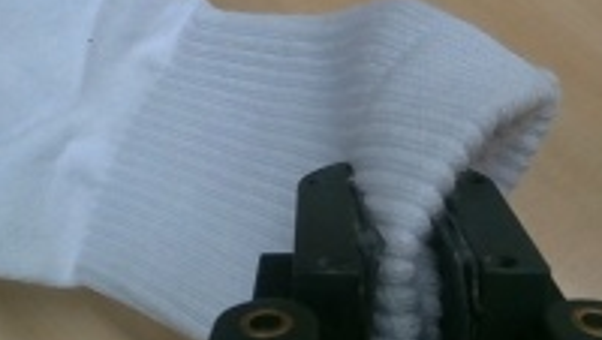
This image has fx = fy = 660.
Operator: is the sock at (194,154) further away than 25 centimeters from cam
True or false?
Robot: false
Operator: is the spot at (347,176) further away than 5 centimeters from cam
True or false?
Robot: true
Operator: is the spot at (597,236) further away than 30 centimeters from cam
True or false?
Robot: false
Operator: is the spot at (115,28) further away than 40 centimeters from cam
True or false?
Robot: false
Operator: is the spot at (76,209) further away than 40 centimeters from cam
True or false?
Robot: false
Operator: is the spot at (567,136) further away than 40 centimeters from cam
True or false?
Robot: false
